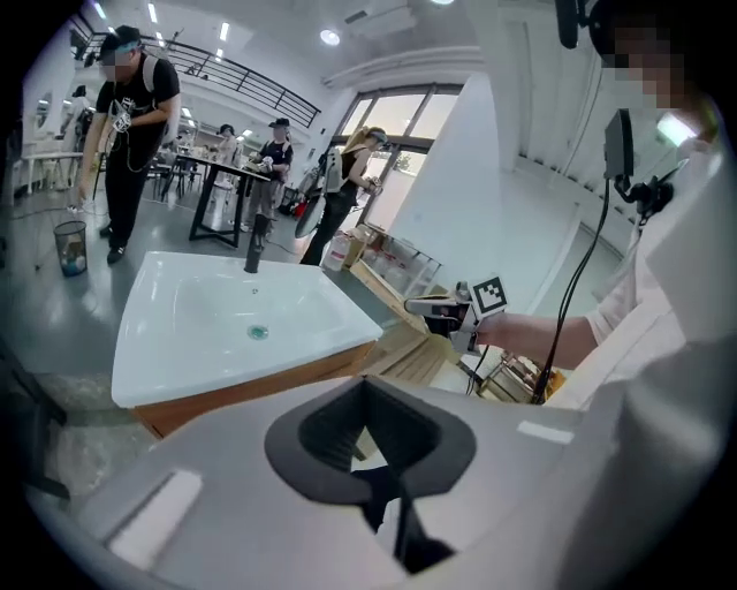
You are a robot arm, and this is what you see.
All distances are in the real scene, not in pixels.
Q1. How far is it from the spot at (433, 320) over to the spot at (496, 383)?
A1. About 2.37 m.

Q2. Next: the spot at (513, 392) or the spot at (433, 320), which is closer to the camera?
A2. That would be the spot at (433, 320).

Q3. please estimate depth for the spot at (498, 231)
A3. Roughly 1.84 m from the viewpoint.

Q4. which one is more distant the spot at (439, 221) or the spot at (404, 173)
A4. That's the spot at (404, 173).

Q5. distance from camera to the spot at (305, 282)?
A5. Somewhere near 0.58 m.

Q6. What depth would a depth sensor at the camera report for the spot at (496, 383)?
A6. I'd estimate 1.80 m.

